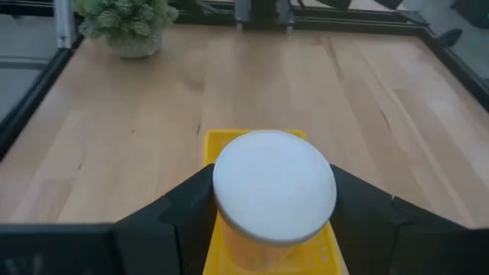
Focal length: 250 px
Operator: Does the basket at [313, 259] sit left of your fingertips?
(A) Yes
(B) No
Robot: (B) No
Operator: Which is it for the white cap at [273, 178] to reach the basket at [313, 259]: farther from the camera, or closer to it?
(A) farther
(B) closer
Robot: (A) farther
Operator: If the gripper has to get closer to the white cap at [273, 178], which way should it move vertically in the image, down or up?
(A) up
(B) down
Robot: (A) up
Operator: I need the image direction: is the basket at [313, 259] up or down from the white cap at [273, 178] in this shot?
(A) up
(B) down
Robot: (B) down
